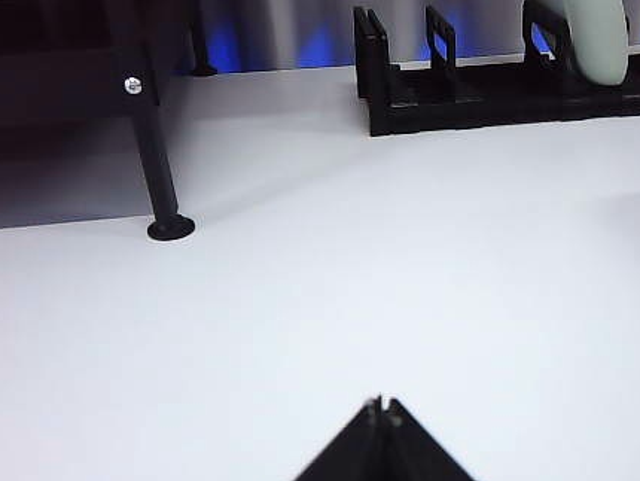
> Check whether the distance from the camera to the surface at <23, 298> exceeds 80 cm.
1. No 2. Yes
1. No
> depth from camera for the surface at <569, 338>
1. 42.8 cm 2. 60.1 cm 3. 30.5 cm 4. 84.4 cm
3. 30.5 cm
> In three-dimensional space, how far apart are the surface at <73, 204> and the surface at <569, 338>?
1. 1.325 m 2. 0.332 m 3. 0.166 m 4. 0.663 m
2. 0.332 m
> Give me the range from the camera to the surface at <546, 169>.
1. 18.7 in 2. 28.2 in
1. 18.7 in
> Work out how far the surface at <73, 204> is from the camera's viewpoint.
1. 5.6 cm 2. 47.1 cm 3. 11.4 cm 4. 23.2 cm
2. 47.1 cm
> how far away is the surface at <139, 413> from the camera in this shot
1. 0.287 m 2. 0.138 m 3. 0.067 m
1. 0.287 m
